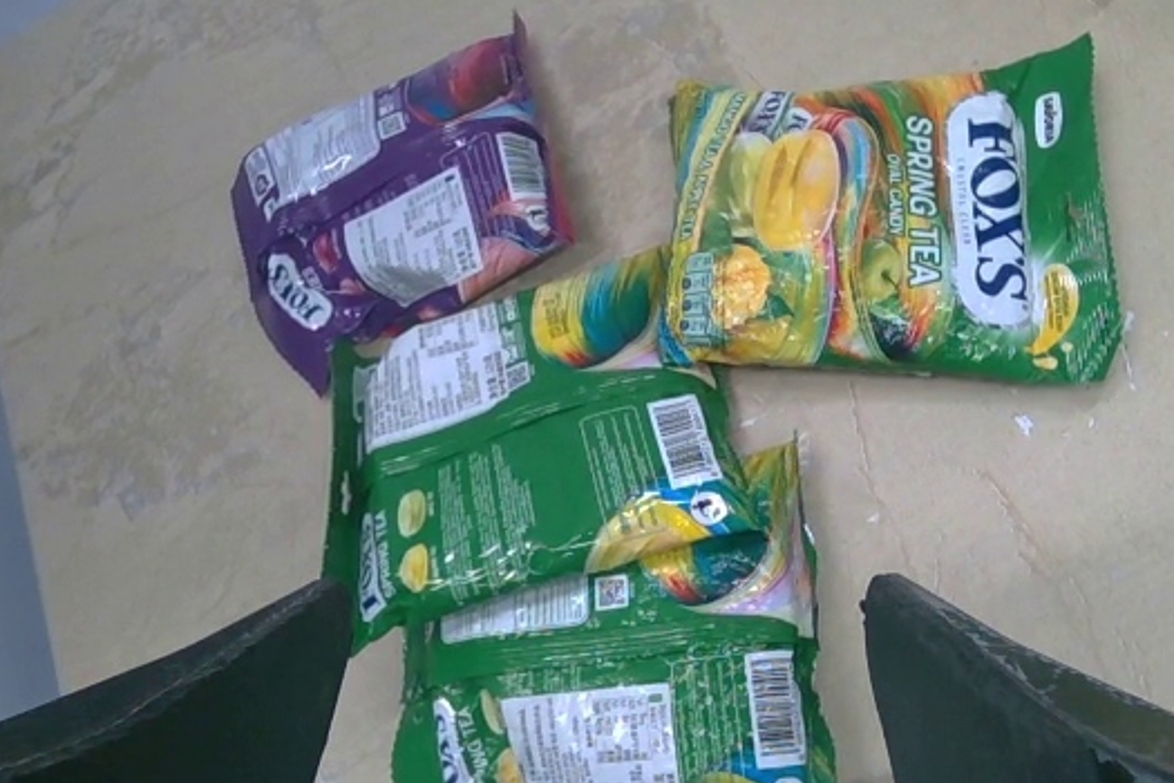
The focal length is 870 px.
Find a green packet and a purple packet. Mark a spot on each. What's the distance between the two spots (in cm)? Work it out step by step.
Green packet: pixel (638, 699), depth ~ 28.6 cm
Purple packet: pixel (401, 202), depth ~ 37.0 cm
Offset in the image plane ~ 21.4 cm
Depth offset = 37.0 - 28.6 = 8.4 cm
Distance = sqrt(offset in the image plane**2 + depth offset**2) = sqrt(21.4**2 + 8.4**2) = 23.0 cm
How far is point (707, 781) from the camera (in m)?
0.277
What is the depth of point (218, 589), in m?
0.374
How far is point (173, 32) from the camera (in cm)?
47.4
